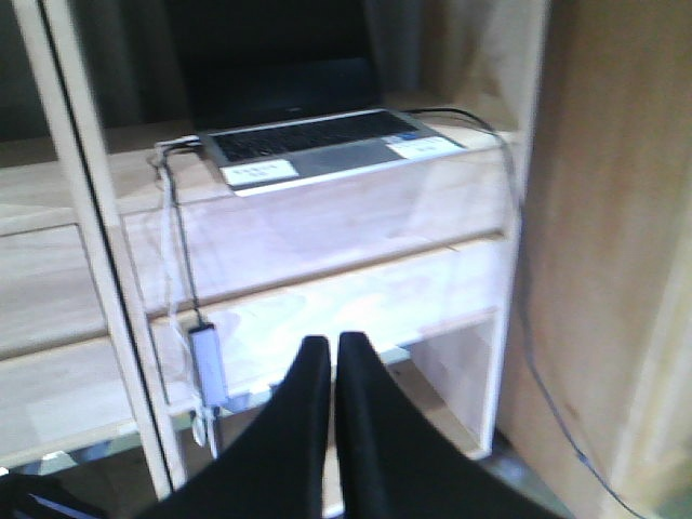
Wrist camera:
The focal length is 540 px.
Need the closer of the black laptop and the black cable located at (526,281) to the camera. The black laptop sits closer.
